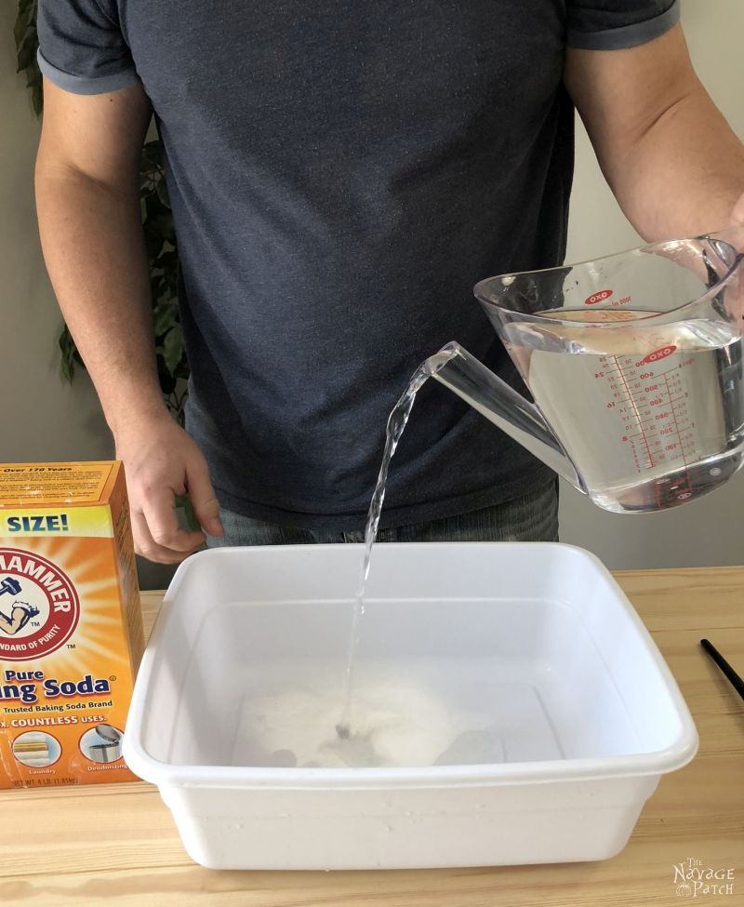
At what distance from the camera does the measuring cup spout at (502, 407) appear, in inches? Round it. It's about 37 in away.
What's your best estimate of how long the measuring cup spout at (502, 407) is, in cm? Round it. It's about 13 cm long.
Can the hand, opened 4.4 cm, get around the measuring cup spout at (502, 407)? Yes
